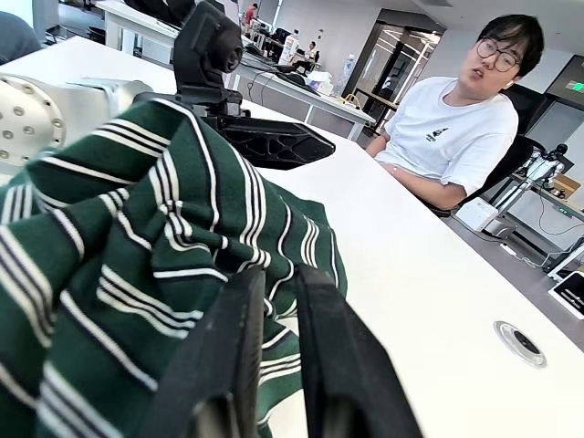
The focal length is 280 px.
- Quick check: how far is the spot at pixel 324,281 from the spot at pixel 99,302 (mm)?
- 71 millimetres
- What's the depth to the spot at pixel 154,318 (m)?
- 0.094 metres
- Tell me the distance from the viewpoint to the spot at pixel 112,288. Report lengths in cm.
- 9.0 centimetres
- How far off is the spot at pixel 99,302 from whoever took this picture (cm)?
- 8.8 centimetres
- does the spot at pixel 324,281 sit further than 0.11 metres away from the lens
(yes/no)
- No
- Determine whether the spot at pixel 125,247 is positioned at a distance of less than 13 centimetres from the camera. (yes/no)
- Yes
